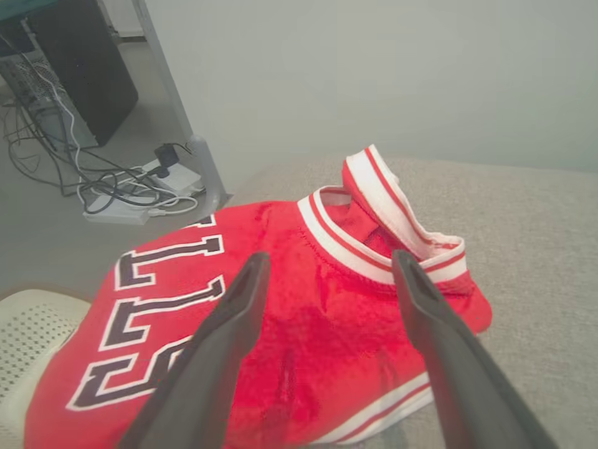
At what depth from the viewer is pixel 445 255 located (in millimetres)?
151

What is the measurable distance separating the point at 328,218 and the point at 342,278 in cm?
4.1

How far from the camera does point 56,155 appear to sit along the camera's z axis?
1.235 metres

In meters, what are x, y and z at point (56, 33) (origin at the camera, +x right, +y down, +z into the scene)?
(-0.837, -0.661, 1.138)

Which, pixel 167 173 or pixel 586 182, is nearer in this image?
pixel 586 182

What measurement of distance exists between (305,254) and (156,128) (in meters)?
1.481

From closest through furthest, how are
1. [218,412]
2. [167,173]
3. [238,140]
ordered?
1. [218,412]
2. [238,140]
3. [167,173]

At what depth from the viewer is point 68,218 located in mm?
1017

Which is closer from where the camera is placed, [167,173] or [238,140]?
[238,140]

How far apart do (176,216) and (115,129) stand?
785mm

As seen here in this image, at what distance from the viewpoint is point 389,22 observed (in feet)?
1.541

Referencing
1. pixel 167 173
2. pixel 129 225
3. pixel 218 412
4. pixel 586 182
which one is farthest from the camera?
pixel 167 173

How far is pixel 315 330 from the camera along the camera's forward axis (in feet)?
0.496

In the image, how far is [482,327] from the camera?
5.92 inches

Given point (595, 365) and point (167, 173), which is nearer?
point (595, 365)

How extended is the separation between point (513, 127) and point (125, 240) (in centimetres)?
97.4

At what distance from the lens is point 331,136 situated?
2.070 ft

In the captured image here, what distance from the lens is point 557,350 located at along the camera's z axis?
6.13 inches

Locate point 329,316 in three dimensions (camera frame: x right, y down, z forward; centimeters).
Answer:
(1.6, 4.7, 15.3)

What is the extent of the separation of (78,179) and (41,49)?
16.56 inches

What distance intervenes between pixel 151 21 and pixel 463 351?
714 mm

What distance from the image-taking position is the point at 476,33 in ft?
1.446

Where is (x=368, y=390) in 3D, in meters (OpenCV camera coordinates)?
(0.033, 0.079, 0.138)
